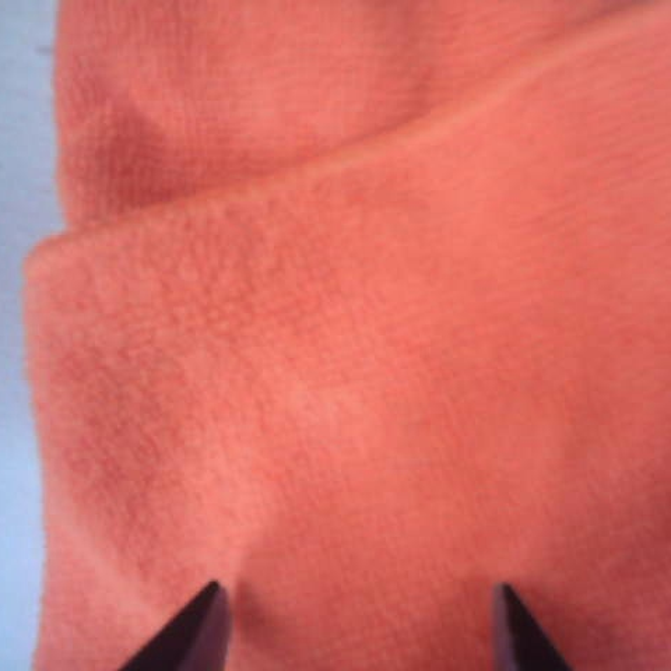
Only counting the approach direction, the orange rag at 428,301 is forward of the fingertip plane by 3.3 cm.
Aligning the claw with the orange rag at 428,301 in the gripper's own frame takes 1.0 cm to the right and 3.2 cm up.
